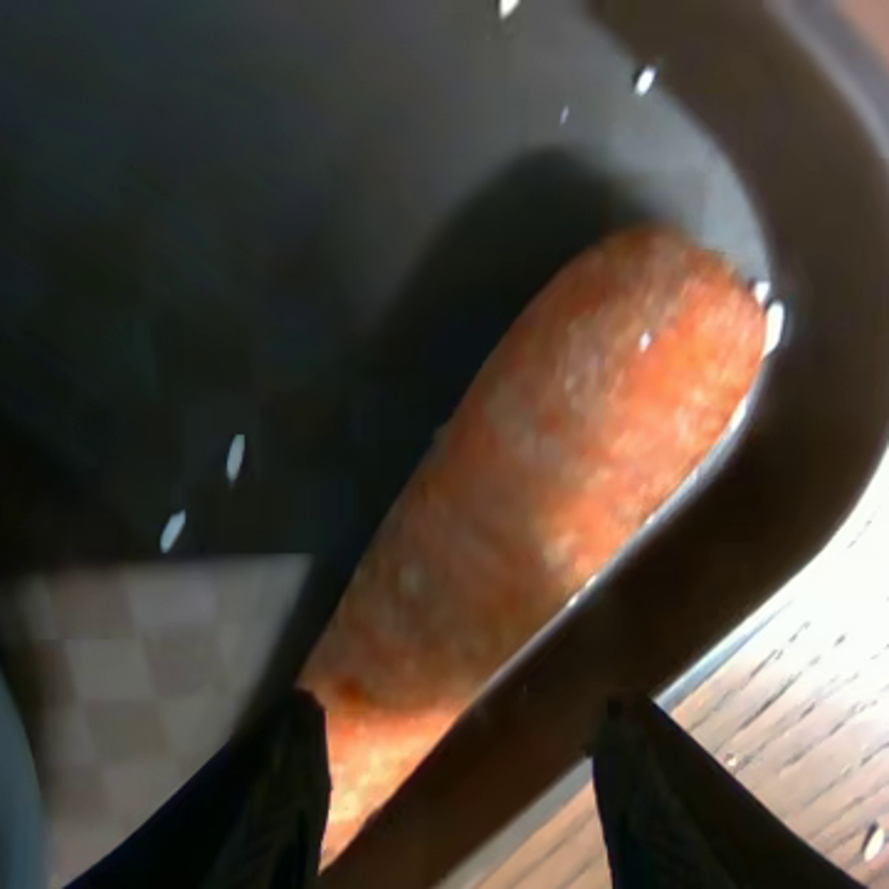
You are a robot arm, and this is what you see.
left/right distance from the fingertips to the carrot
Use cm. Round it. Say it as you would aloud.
Right one centimetre.
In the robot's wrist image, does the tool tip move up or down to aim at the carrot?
Up.
